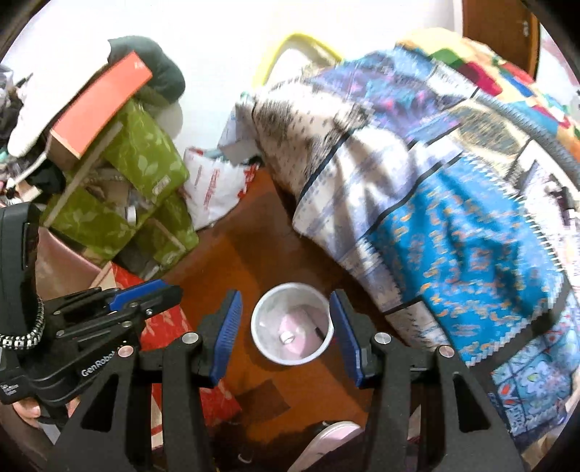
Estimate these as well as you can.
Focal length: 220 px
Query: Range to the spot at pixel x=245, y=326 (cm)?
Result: 67.5 cm
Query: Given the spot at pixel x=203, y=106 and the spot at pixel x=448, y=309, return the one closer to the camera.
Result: the spot at pixel x=448, y=309
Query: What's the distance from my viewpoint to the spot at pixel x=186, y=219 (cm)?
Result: 81.8 cm
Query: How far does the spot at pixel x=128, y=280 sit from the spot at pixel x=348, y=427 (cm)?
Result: 72.9 cm
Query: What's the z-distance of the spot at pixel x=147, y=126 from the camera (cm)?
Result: 42.7 cm
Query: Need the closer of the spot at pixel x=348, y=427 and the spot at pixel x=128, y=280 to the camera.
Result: the spot at pixel x=348, y=427
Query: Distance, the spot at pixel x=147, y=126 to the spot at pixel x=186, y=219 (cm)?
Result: 44.1 cm
